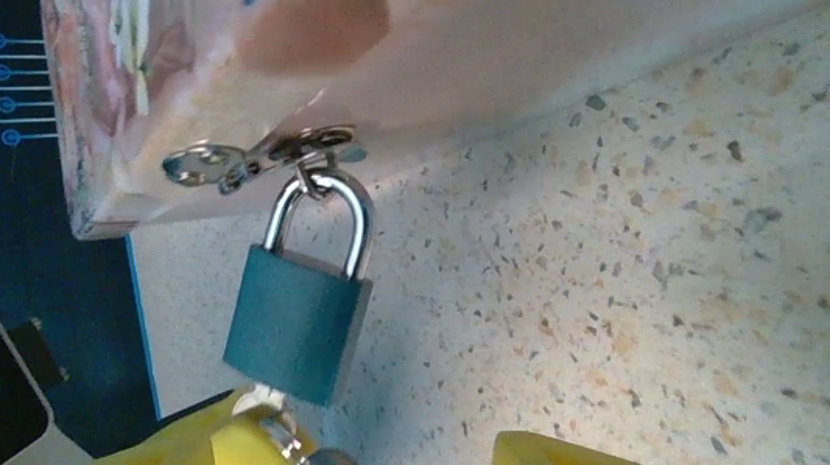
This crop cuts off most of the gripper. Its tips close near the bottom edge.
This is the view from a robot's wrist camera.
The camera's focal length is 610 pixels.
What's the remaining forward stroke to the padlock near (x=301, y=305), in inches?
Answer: I'd say 1.0 inches.
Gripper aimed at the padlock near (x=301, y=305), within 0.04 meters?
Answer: Yep
